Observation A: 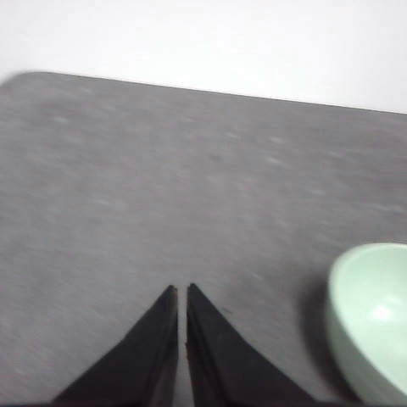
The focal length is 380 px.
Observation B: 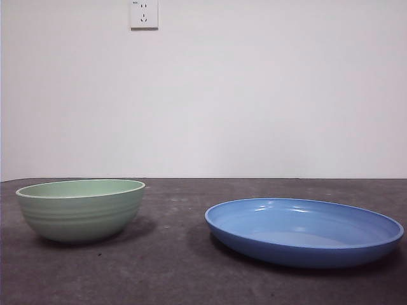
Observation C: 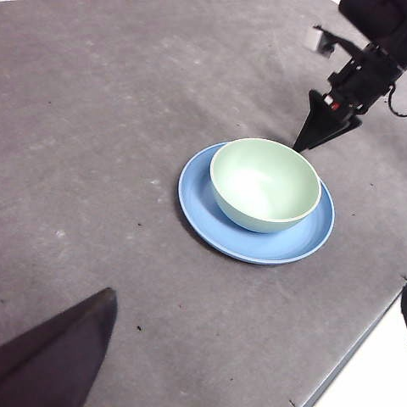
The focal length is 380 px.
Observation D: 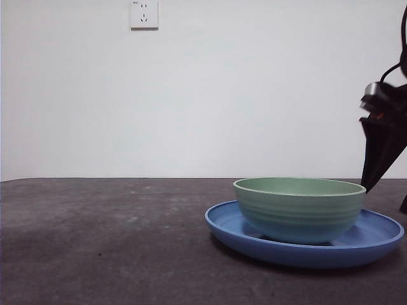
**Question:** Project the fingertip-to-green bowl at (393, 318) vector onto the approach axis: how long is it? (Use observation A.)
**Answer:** 11.9 centimetres

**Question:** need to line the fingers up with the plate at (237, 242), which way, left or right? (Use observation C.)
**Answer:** Left

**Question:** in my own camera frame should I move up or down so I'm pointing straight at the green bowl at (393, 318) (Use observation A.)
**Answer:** Down

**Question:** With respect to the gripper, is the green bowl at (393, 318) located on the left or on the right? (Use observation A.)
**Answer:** Right

